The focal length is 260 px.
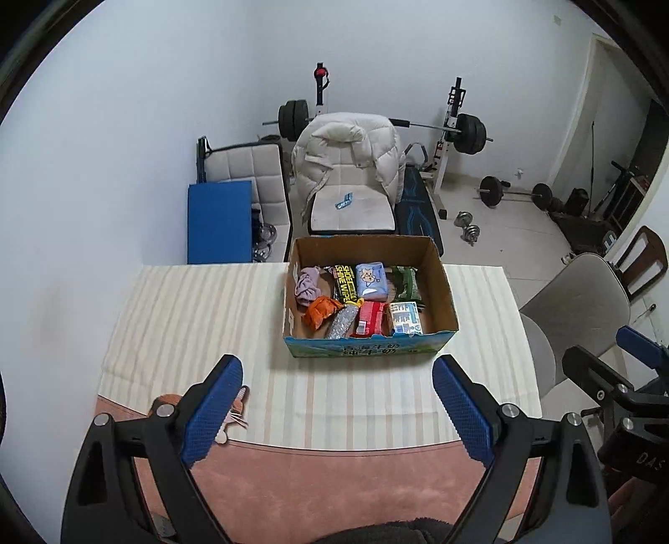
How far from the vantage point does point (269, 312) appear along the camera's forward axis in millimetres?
617

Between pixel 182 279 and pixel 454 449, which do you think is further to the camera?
pixel 182 279

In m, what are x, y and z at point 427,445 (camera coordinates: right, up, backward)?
(0.187, -0.330, -0.426)

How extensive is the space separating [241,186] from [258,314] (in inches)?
26.66

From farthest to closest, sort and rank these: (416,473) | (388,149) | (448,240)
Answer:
(448,240) > (388,149) > (416,473)

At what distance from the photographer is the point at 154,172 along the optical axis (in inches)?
26.73

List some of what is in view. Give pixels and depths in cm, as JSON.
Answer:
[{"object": "cardboard box", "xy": [368, 350], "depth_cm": 51.0}, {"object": "striped cloth", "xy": [188, 317], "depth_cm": 60.4}]

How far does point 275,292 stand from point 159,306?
36.4 cm

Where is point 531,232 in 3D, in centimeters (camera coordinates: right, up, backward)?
(175.4, 45.2, -178.9)

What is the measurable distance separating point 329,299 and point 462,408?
494mm

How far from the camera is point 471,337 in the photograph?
0.566 meters

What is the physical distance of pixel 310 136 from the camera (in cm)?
117.6

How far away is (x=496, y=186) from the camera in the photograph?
1.784 metres

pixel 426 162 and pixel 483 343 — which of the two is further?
pixel 426 162

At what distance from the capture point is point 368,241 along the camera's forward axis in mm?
614

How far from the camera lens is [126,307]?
61.1cm

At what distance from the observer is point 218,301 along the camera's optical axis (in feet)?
2.078

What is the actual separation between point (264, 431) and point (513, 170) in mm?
2784
